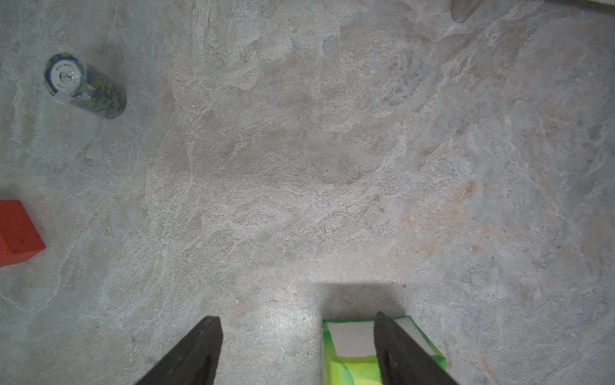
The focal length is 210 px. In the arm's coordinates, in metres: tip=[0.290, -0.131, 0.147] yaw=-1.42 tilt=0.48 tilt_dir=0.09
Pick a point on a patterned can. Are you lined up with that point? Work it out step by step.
Patterned can: at (75, 82)
Spot straight below the gripper: (296, 252)
Error right in the image: about -0.190 m
Error up in the image: about 0.149 m
Image right, in the arm's axes = (cos(yaw), sin(yaw)) = (cos(-1.42), sin(-1.42)) = (0.150, -0.989)
Image up, in the arm's axes = (-sin(yaw), cos(yaw)) = (0.989, 0.150)
Move = error right * image right + error up * image up = -0.190 * (0.150, -0.989) + 0.149 * (0.989, 0.150) = (0.119, 0.210) m
Goal = tip + move = (0.290, -0.131) + (0.119, 0.210) = (0.409, 0.079) m
Distance to move = sqrt(0.119^2 + 0.210^2) = 0.241 m
Lined up (within 0.02 m)? 0.241 >= 0.02, so no
